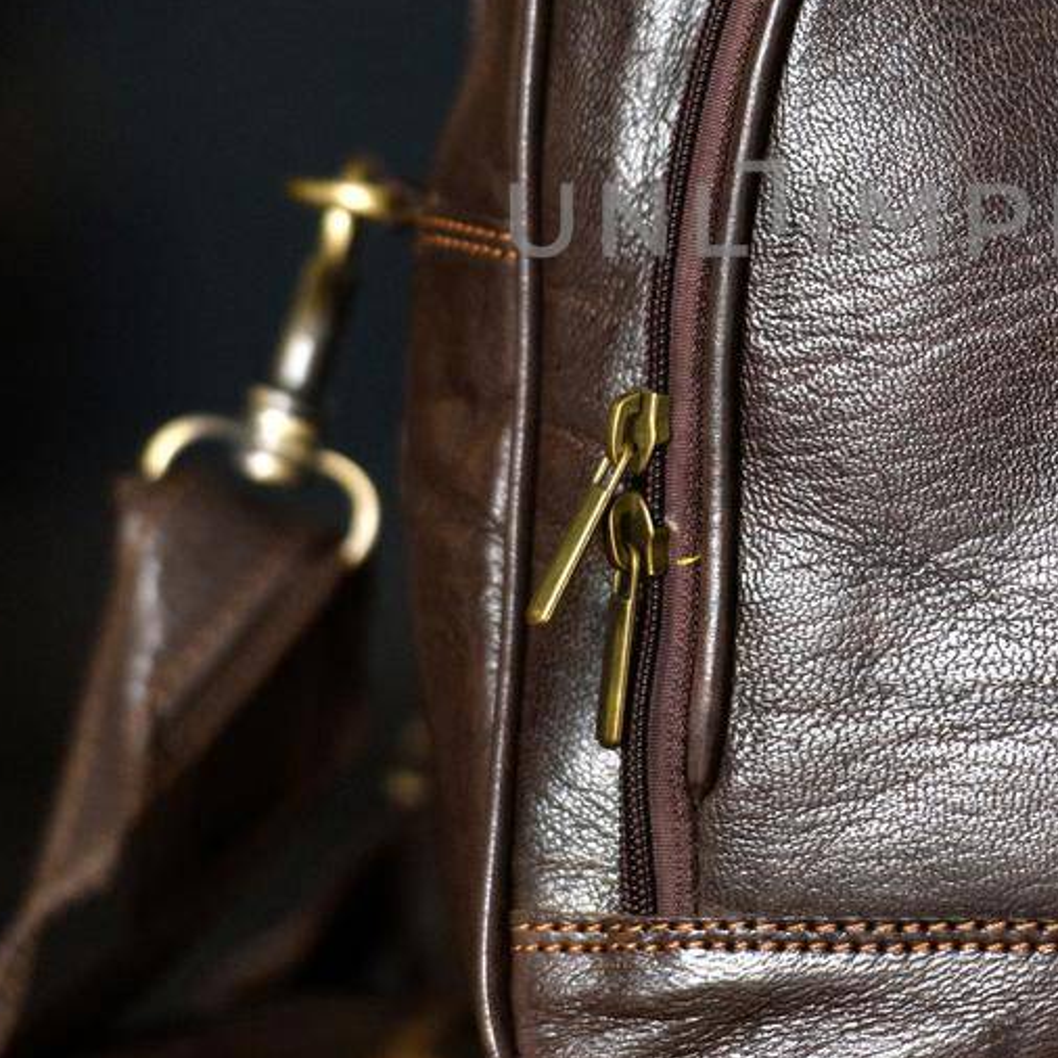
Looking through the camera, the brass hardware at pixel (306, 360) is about 771 mm away.
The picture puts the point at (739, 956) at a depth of 646 mm.
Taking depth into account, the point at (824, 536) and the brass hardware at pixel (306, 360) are 159 mm apart.
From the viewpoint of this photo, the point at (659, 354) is 654 mm away.
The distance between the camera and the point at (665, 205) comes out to 653 mm.
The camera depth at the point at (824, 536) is 648 mm.
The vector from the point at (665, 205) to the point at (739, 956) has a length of 114 mm.
